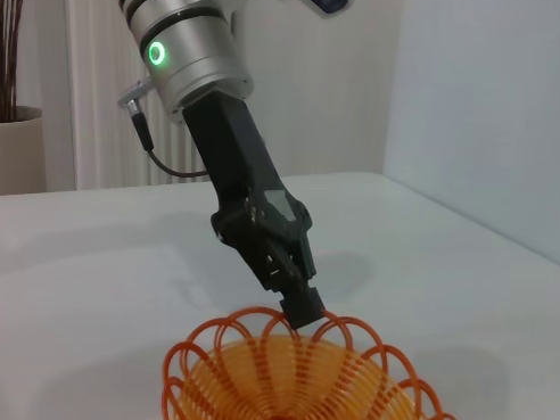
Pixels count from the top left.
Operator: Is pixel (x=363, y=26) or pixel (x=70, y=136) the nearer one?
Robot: pixel (x=363, y=26)
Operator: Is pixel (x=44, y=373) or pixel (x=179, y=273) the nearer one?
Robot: pixel (x=44, y=373)
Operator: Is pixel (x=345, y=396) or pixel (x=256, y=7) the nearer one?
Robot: pixel (x=345, y=396)
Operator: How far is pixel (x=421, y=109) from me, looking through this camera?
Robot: 79 cm
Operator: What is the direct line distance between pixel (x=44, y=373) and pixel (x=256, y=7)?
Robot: 152 cm
